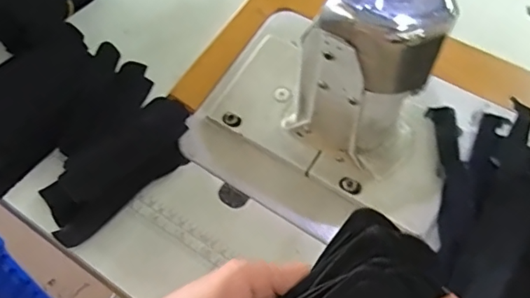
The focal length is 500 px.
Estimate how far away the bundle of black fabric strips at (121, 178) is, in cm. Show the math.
Edges: (52, 233), (187, 127)
Physical size ≈ 13.9 cm
Size in pixels = √((187 - 52)² + (233 - 127)²) = 172 px
Depth = focal length × physical size / size in pixels = 500 × 13.9 / 172 = 40.4 cm
